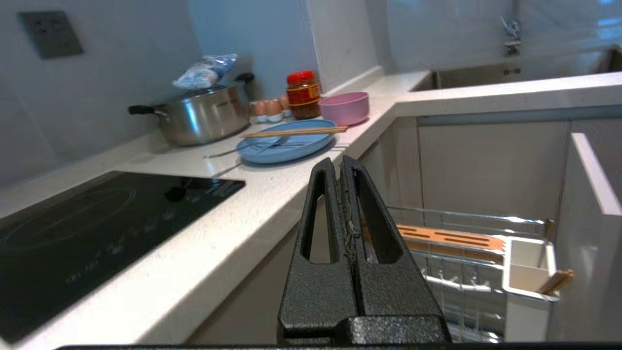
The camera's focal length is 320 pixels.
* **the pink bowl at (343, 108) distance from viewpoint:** 0.661 metres
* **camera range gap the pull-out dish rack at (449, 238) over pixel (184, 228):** 0.298 metres
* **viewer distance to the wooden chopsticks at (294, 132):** 0.597 metres
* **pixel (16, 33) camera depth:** 0.627 metres
